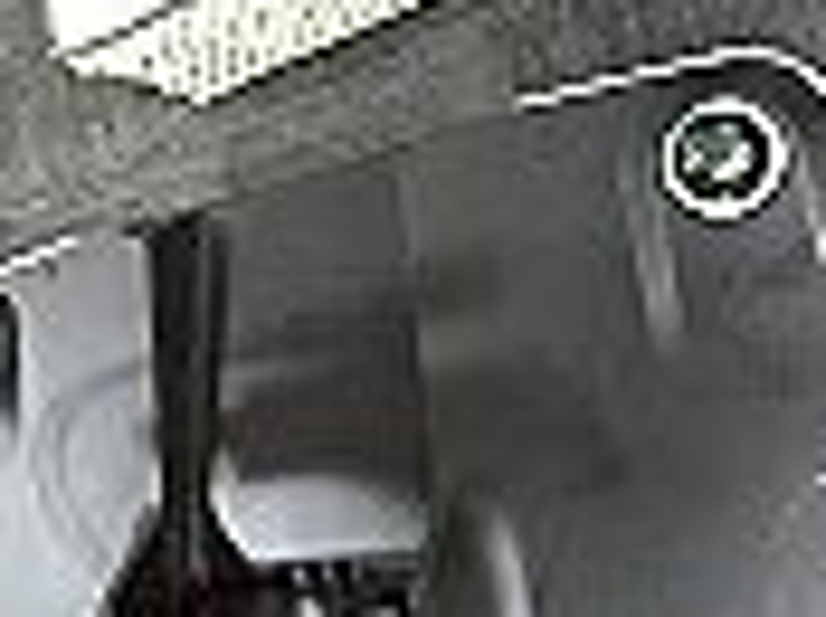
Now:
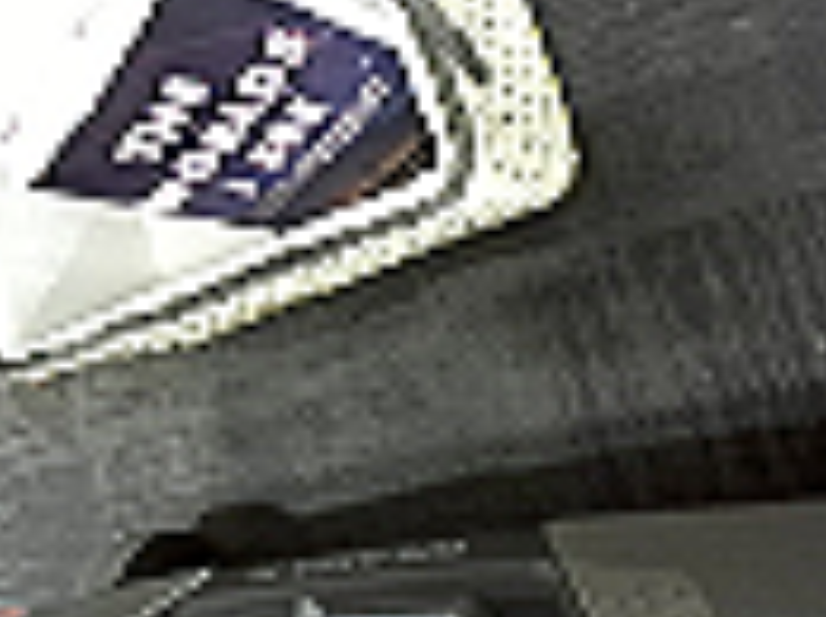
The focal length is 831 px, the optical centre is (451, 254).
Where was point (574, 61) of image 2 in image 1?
out of view
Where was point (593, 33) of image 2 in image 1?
out of view
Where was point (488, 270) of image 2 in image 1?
[458, 24]
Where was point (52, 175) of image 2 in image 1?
out of view
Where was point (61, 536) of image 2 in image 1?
hidden
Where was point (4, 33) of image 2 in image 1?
out of view
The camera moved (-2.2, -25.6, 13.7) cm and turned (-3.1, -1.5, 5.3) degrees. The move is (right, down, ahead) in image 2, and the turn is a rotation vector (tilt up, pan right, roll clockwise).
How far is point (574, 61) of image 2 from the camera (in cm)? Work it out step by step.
In image 1: out of view, so can't triangulate
Estimated depth: about 55.0 cm
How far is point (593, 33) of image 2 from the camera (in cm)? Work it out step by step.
In image 1: out of view, so can't triangulate
Estimated depth: about 54.3 cm
